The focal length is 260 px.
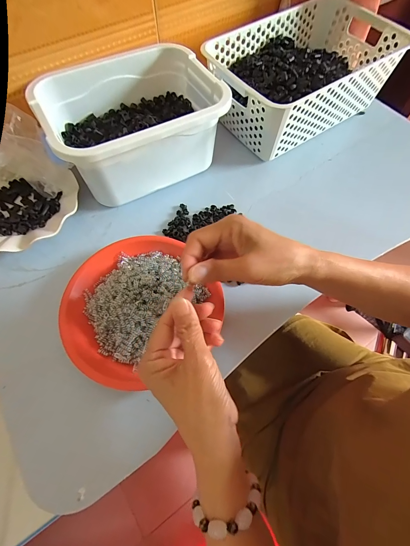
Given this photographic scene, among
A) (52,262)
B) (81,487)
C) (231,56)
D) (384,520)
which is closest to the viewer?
(384,520)

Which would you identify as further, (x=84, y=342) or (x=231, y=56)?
(x=231, y=56)

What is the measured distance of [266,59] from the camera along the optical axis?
1.496ft

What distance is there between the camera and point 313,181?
46.8cm

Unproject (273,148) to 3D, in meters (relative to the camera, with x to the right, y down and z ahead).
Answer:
(0.116, -0.210, 0.445)

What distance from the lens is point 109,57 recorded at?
405 mm

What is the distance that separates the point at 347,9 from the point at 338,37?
1.58 inches

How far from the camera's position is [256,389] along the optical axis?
0.464m

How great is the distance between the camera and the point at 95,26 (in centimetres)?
37.2

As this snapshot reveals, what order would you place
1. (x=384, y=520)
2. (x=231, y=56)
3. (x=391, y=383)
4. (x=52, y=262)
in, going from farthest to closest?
(x=231, y=56) > (x=52, y=262) > (x=391, y=383) > (x=384, y=520)

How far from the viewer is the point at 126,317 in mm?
308

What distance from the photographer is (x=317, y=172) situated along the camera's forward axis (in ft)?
1.539

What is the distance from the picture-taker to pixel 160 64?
1.429ft

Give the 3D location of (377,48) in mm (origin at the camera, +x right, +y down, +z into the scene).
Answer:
(304, -396, 466)

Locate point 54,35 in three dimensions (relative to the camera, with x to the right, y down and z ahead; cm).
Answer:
(-20.5, -32.4, 36.0)

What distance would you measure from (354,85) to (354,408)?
1.545ft

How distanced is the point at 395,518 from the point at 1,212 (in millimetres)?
548

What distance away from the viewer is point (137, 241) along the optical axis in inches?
14.53

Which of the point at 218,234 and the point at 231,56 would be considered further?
the point at 231,56

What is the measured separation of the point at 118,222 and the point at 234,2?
1.396 ft

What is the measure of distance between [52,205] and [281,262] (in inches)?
13.89

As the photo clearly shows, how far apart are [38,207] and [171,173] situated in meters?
0.205

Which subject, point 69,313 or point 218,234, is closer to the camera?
point 218,234
